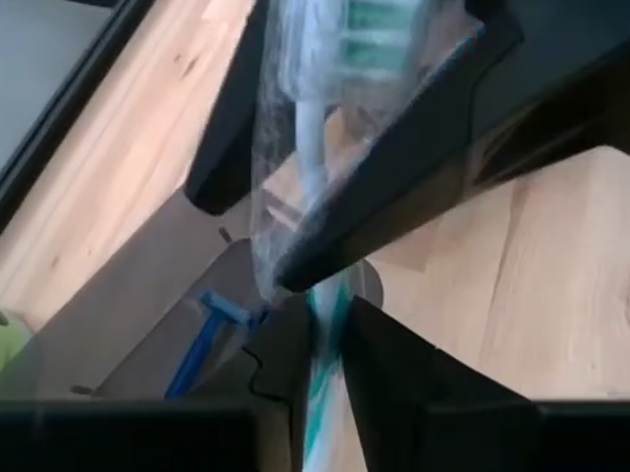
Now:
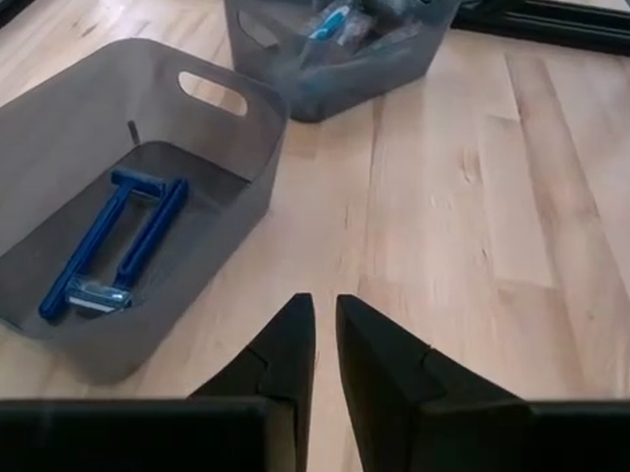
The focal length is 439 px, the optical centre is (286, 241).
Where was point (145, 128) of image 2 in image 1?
[236, 231]
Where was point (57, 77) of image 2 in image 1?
[136, 235]
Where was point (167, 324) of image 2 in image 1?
out of view
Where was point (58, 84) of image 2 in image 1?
[139, 239]
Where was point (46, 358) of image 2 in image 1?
out of view
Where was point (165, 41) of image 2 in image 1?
hidden
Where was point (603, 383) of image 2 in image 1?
out of view
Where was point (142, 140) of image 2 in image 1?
[234, 240]
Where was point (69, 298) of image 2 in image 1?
hidden
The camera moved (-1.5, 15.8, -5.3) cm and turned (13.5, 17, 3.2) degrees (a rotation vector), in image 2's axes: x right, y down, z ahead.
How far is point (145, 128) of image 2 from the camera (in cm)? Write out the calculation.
Same point in image 1: (236, 231)
Lens distortion: small
With the camera's turn undone = (236, 231) rotated by (-13.5, -17, -3.2) degrees = (94, 347)
Shift in y = 347 - 128 = 219 px
Pixels from centre = 347 - 241 = 106 px
Depth = (focal length * move down - pixels from centre * move ahead) / shift = (439 * 15.8 - 106 * (-5.3)) / 219 = (6936.2 - (-561.8)) / 219 = 7498 / 219 = 34.2 cm
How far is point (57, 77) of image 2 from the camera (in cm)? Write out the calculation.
Same point in image 1: (136, 235)
Lens distortion: small
With the camera's turn undone = (136, 235) rotated by (-13.5, -17, -3.2) degrees = (-37, 363)
Shift in y = 363 - 77 = 286 px
Pixels from centre = 363 - 241 = 122 px
Depth = (focal length * move down - pixels from centre * move ahead) / shift = (439 * 15.8 - 122 * (-5.3)) / 286 = (6936.2 - (-646.6)) / 286 = 7582.8 / 286 = 26.5 cm
